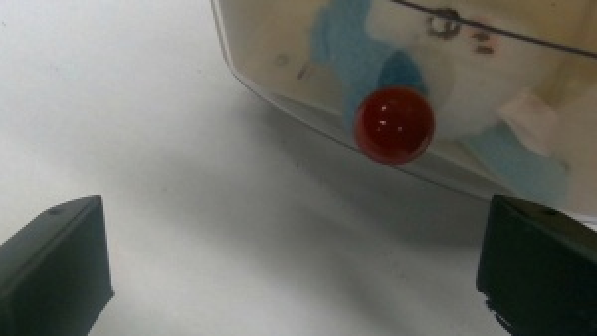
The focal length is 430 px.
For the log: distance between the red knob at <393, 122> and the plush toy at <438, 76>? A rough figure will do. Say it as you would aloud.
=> three centimetres
